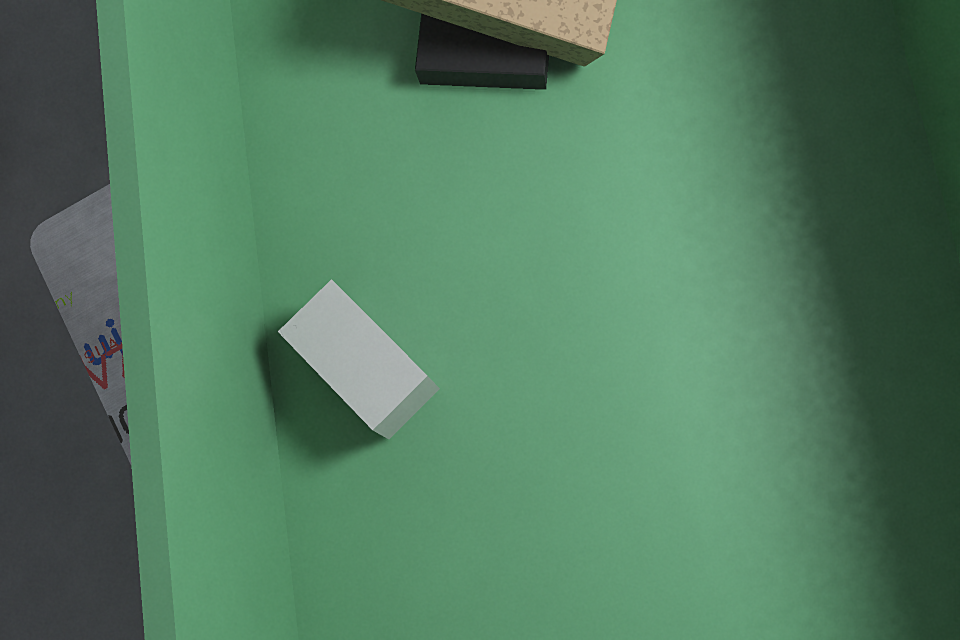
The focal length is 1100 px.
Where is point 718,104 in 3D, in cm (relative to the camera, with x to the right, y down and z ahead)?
(13.3, -12.0, 61.2)

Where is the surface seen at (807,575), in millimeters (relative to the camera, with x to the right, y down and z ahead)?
(165, 129, 553)

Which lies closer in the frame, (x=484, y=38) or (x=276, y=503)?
(x=276, y=503)

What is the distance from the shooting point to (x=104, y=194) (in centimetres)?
64.2

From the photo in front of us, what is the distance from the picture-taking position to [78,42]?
66.8 cm

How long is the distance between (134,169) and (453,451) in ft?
0.742

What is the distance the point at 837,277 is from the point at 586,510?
0.598 ft

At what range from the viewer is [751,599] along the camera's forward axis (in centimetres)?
55.4

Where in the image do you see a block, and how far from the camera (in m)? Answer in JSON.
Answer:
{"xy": [358, 360], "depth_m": 0.558}

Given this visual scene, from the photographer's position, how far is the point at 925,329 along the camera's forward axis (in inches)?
22.56

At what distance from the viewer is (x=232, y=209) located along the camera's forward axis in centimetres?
58.9

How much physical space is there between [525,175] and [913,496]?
0.871 ft

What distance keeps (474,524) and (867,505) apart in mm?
201

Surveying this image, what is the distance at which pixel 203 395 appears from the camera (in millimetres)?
492

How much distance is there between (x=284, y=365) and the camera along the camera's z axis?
607 mm

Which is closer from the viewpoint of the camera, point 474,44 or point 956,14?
point 956,14

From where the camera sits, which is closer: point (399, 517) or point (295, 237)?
point (399, 517)

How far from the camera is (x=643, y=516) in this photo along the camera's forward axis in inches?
22.38
